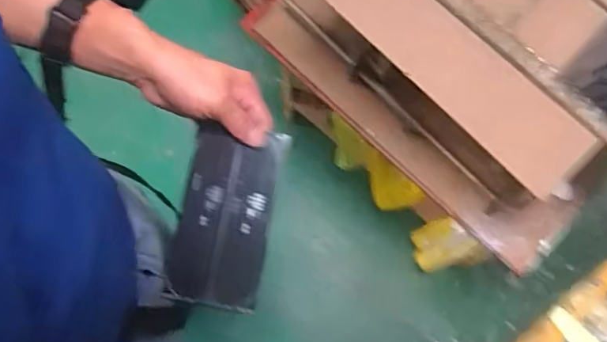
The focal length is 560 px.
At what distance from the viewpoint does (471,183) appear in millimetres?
924

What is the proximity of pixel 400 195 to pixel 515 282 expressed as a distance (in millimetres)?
398

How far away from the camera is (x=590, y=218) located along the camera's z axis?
146.3 centimetres

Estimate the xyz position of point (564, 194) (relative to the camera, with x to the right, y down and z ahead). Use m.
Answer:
(0.435, 0.039, 0.921)

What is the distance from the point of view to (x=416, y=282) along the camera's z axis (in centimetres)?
144.5

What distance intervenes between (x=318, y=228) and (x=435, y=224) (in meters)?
0.37

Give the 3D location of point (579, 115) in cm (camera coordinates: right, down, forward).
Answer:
(35.9, -7.1, 72.0)

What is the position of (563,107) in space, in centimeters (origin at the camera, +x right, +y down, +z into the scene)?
(33.8, -8.3, 72.0)

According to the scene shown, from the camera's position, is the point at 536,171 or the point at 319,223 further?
the point at 319,223

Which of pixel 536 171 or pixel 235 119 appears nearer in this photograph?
pixel 235 119

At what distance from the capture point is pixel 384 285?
1468 millimetres

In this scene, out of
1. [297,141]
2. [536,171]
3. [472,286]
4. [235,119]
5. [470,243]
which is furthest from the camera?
[297,141]

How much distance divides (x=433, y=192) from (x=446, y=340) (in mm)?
602

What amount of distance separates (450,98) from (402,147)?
9.44 inches

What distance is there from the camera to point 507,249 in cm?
91.4

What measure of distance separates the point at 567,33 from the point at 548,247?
1.125ft

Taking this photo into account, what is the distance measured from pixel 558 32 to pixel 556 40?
1.2cm

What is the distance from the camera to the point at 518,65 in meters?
0.73

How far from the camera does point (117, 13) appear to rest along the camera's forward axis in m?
0.47

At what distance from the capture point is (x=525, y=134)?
696 millimetres

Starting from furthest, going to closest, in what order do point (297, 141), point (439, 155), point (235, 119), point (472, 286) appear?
1. point (297, 141)
2. point (472, 286)
3. point (439, 155)
4. point (235, 119)

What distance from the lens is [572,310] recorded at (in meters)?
0.56

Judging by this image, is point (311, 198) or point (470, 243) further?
point (311, 198)
